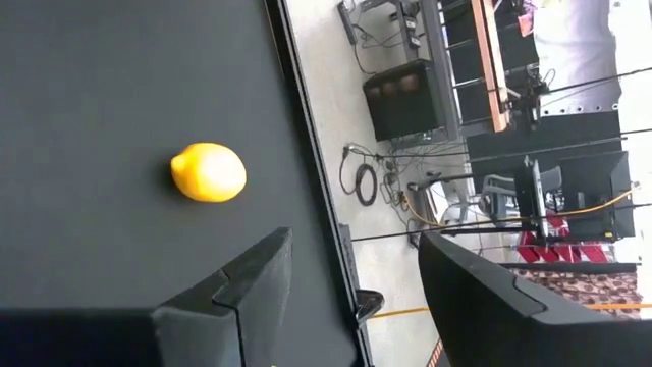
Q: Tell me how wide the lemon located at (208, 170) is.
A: 6.4 cm
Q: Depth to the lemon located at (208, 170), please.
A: 27.8 cm
